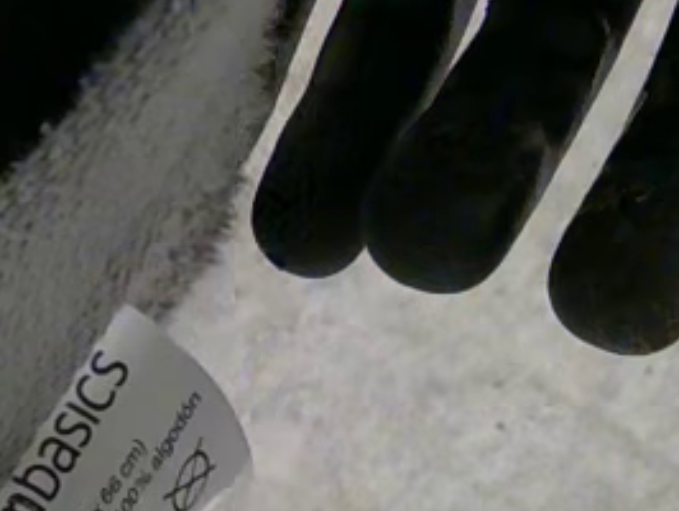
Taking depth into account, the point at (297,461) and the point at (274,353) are 7 cm apart.
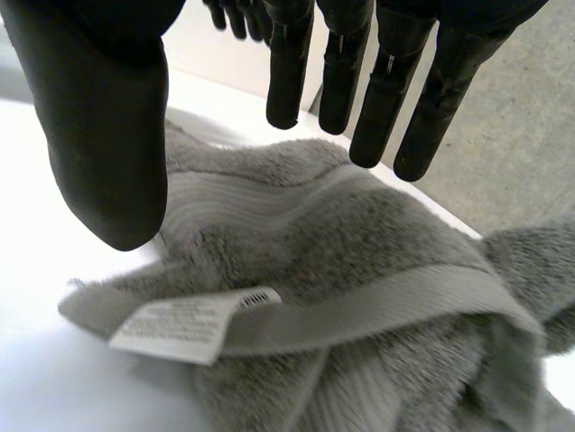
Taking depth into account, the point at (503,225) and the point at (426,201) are 13 cm apart.
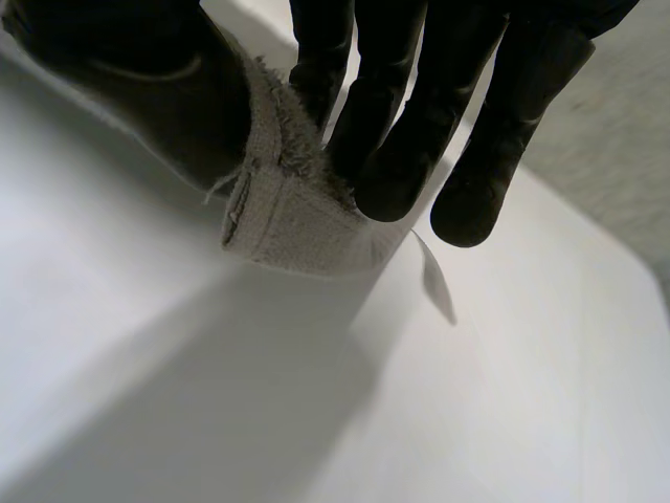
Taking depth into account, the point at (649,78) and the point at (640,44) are 4 cm apart.
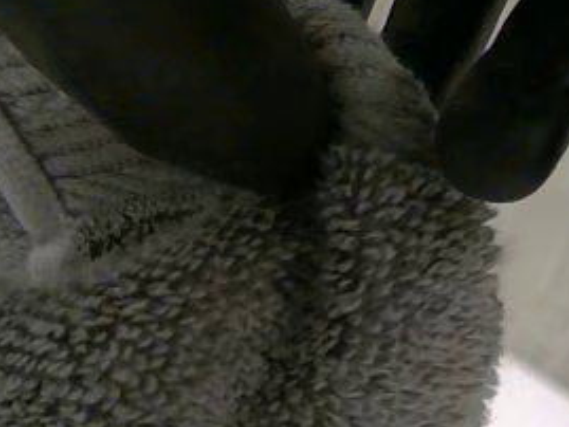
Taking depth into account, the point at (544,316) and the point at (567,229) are 7 cm apart.
